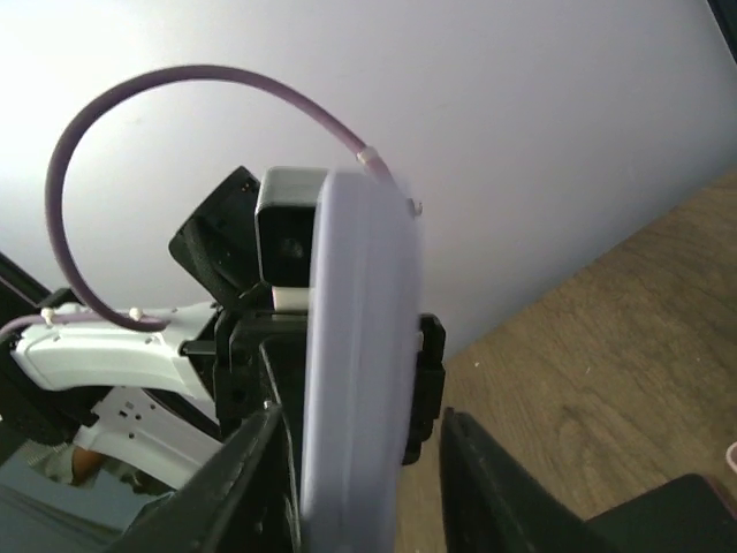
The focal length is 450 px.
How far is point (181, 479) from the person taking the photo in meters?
0.46

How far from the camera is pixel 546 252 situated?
71.0 cm

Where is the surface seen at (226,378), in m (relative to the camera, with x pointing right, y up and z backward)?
(-0.060, -0.044, -0.193)

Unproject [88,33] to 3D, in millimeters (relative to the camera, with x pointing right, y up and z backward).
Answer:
(-360, 314, -575)

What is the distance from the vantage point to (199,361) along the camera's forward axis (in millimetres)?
309

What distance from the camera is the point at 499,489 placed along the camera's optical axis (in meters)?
0.06

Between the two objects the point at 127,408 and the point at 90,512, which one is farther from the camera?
the point at 90,512

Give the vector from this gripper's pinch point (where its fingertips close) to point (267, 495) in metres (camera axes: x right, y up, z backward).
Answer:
(-0.019, -0.004, 0.018)

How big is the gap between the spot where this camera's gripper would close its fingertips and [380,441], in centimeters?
3.4

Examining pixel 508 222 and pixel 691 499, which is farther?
pixel 508 222

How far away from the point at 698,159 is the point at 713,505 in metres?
0.52

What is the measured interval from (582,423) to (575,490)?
7.2 centimetres

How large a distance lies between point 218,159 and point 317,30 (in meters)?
0.22

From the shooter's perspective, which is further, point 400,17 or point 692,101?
point 692,101

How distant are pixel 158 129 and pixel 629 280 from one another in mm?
655

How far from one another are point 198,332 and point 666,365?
43.9cm

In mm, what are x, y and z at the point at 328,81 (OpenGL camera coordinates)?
(-51, 264, -605)

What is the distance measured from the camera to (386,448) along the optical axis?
6.3 centimetres

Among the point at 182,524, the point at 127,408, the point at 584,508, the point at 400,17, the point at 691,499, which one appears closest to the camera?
the point at 182,524

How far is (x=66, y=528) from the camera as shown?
2.87m

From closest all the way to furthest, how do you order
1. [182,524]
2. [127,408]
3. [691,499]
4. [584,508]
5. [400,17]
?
[182,524], [691,499], [584,508], [127,408], [400,17]

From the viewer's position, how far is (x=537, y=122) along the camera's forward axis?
629 millimetres

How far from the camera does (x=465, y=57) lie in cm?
59.4

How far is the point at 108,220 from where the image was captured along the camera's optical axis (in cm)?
67.2

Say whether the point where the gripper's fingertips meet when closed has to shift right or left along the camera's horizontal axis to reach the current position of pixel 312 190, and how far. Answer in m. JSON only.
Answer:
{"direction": "left", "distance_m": 0.021}

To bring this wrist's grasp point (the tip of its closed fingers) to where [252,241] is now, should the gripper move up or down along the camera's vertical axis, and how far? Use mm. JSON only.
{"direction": "up", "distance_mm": 54}

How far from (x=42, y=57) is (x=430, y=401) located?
686 millimetres
